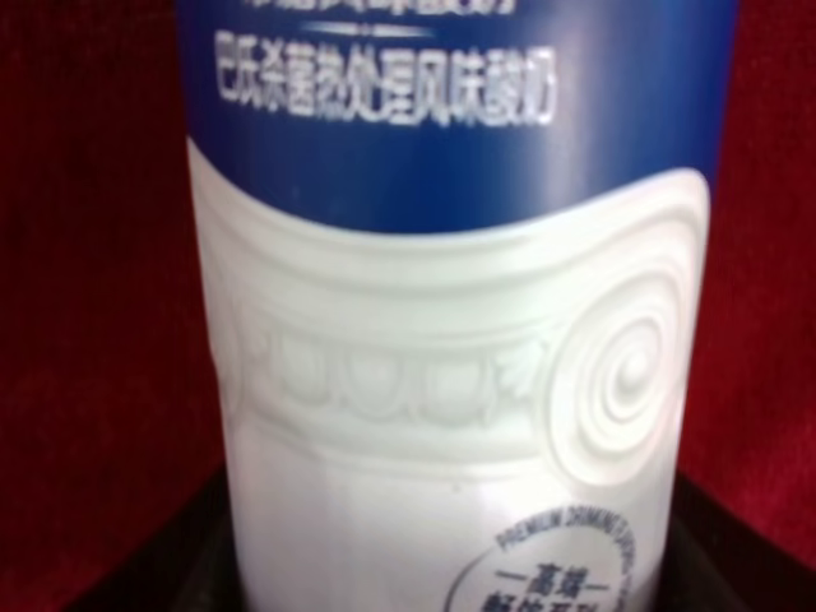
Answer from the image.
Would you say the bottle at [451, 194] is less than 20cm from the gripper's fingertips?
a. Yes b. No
a
